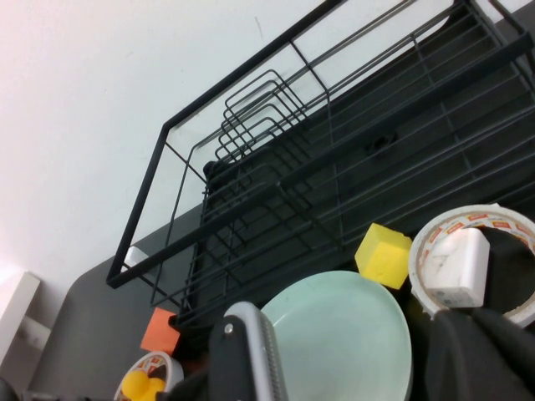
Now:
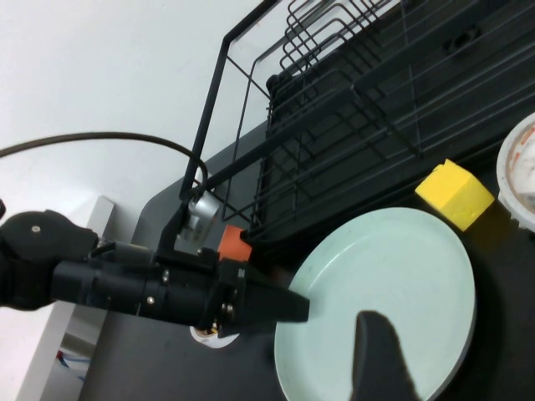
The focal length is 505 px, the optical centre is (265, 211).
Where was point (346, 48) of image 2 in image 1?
[275, 143]
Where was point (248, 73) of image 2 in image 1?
[186, 158]
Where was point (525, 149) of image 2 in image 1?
[434, 246]
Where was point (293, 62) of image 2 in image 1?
[229, 152]
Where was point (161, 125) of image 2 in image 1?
[95, 204]
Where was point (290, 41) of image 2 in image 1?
[226, 133]
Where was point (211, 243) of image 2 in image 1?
[139, 328]
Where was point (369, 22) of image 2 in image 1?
[299, 121]
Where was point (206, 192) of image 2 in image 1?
[134, 277]
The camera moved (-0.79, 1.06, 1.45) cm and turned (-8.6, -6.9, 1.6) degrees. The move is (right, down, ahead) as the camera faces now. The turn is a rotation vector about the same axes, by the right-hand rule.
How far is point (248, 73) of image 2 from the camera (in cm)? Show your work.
In image 1: (186, 158)
Lens distortion: small
With the camera's turn undone = (186, 158) rotated by (8.6, 6.9, -1.6) degrees = (244, 82)
Parallax in y = 82 - 73 = 9 px, too small to triangulate
Estimated depth ≈ 77.4 cm
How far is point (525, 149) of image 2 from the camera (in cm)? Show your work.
In image 1: (434, 246)
Lens distortion: small
With the camera's turn undone = (434, 246) rotated by (8.6, 6.9, -1.6) degrees = (505, 164)
Parallax in x = 505 - 525 = -20 px
Pixels from centre = 505 - 265 = 240 px
Depth = (focal length × move right - pixels from centre × move ahead) / parallax = (505 × (-0.79) - 240 × 1.45) / (-20) = (-398.95 - 348) / (-20) = -746.95 / (-20) = 37.3 cm
